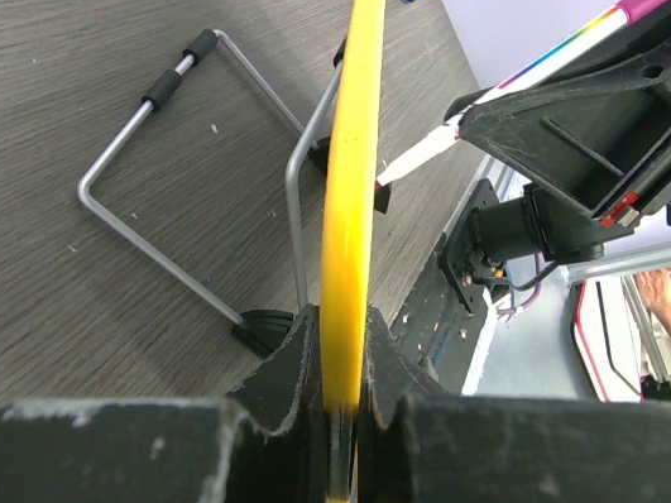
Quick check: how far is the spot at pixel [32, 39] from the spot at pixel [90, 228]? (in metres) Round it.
0.09 m
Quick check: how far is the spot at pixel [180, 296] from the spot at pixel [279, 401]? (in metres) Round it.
0.18 m
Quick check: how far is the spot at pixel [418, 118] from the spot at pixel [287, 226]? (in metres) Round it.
0.27 m
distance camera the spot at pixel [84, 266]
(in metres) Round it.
0.21 m
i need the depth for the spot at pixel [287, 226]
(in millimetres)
319 mm
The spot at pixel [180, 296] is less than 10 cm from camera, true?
nope
